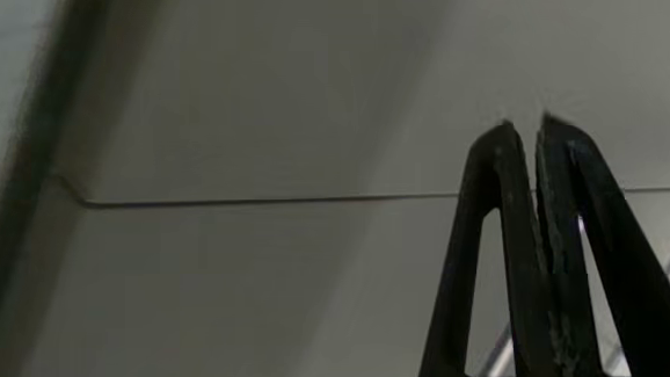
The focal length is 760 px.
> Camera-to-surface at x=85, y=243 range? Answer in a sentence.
Its depth is about 0.216 meters.
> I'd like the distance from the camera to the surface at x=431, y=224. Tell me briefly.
Maybe 0.321 meters.
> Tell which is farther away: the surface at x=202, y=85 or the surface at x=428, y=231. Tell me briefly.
The surface at x=428, y=231.
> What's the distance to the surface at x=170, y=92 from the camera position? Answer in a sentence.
It's about 0.205 meters away.
